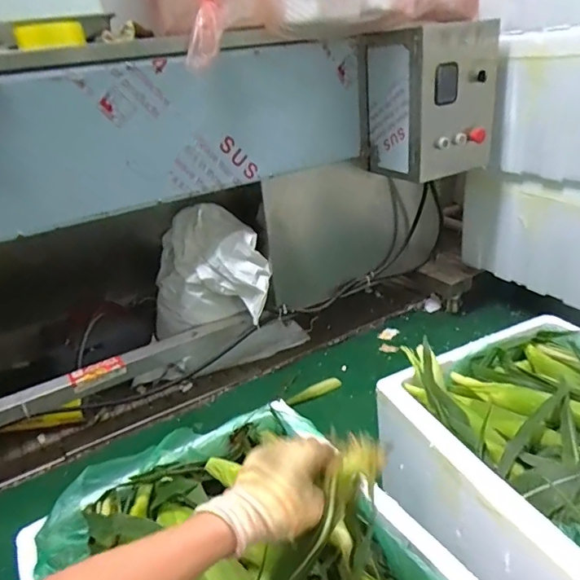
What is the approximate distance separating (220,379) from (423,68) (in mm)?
972

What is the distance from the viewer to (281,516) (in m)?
0.430

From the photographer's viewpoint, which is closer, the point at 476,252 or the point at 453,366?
the point at 453,366

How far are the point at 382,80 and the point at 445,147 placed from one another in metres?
0.247

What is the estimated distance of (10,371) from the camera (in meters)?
1.304

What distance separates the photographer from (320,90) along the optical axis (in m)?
1.213

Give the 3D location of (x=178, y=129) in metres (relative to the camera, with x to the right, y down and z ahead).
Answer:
(-0.247, -0.358, 1.057)

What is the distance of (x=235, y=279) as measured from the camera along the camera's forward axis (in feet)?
4.144

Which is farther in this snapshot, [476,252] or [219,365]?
[476,252]

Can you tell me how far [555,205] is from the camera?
4.206 feet

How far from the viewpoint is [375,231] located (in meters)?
1.479

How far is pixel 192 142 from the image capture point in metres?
1.065

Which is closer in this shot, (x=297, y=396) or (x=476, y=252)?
(x=297, y=396)

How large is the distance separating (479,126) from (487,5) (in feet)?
1.100

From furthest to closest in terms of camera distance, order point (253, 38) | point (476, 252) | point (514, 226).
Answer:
point (476, 252) → point (514, 226) → point (253, 38)

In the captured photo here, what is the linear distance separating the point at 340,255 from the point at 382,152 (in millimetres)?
325

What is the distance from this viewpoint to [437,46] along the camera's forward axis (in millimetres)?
1089

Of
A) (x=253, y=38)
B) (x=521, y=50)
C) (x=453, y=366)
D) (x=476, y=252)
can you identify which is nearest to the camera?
(x=453, y=366)

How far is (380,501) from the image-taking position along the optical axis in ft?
2.023

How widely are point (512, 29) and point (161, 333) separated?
124.4 centimetres

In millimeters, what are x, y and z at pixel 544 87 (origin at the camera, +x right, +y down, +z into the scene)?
(638, -507, 1191)

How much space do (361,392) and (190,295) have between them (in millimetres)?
531

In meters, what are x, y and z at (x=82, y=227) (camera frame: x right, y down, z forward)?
(-0.463, -0.139, 1.062)
